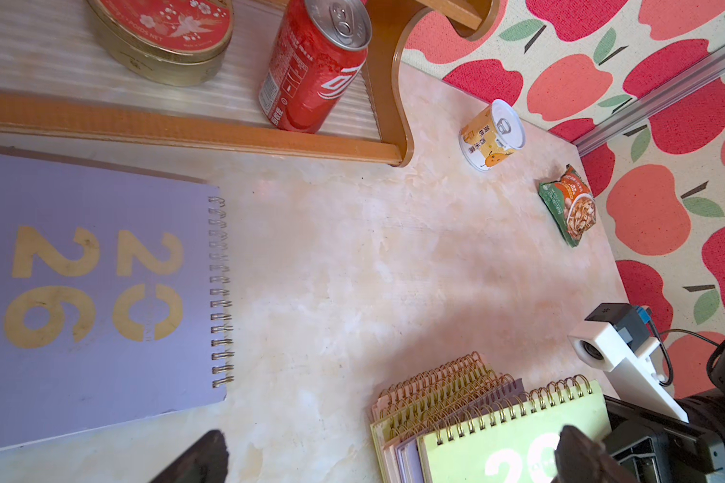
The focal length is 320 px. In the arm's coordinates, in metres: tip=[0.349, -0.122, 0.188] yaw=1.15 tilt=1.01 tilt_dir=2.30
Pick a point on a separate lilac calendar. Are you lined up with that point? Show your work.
Separate lilac calendar: at (70, 298)
Spot straight below the gripper: (250, 424)
Gap right in the image: about -0.113 m
Gap up in the image: about 0.064 m
Image right, in the arm's axes = (cos(yaw), sin(yaw)) = (cos(1.15), sin(1.15)) = (0.408, 0.913)
Image up, in the arm's axes = (-sin(yaw), cos(yaw)) = (-0.913, 0.408)
Move = gap right * image right + gap up * image up = -0.113 * (0.408, 0.913) + 0.064 * (-0.913, 0.408) = (-0.105, -0.077) m
Goal = tip + move = (0.349, -0.122) + (-0.105, -0.077) = (0.244, -0.199) m
Length of the move = sqrt((-0.105)^2 + (-0.077)^2) = 0.130 m
Lined up (within 0.02 m)? 0.130 >= 0.02, so no
